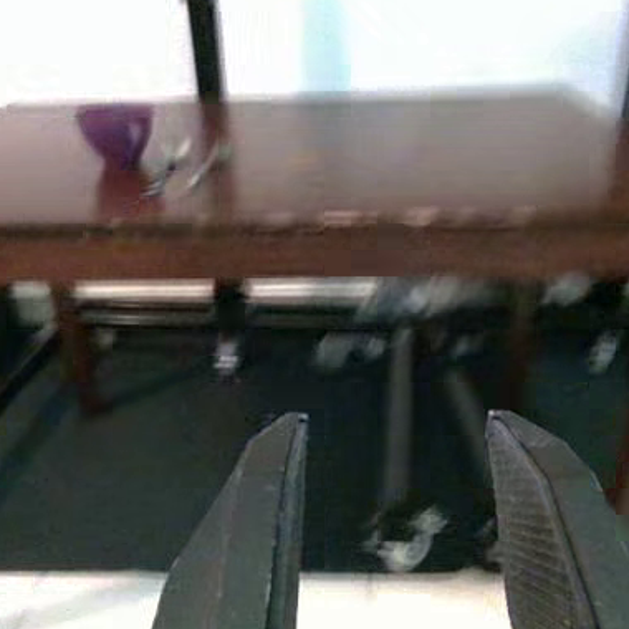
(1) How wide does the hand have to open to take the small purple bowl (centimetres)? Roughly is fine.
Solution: Close to 7 cm.
